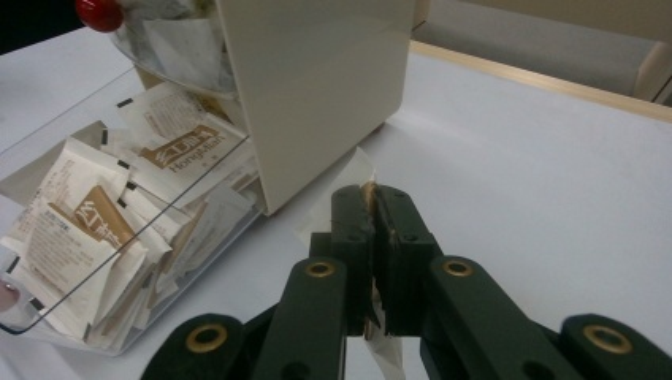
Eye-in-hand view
Query: I'd like the distance from the camera to the thin paper sachet at (x=354, y=174). [cm] Answer in a sentence.
Result: The depth is 14.1 cm.
Query: Is pixel (x=614, y=236) or pixel (x=585, y=330) the nearer one? Answer in a sentence.
Result: Pixel (x=585, y=330) is closer to the camera.
Query: Estimate the distance from the camera to pixel (x=141, y=246). [cm] Tell me briefly.
Result: Somewhere near 16.2 cm.
Query: From the camera, how far is pixel (x=580, y=140), in cm? Tell me briefly.
Result: 29.3 cm or so.
Query: I want the one farther from the camera, pixel (x=110, y=235) or pixel (x=463, y=224). Answer in a sentence.
Result: Pixel (x=463, y=224) is further.
Query: So how far is pixel (x=110, y=235) from the thin paper sachet at (x=354, y=174), in cm? Answer in a sentence.
Result: I'd say 12.3 cm.
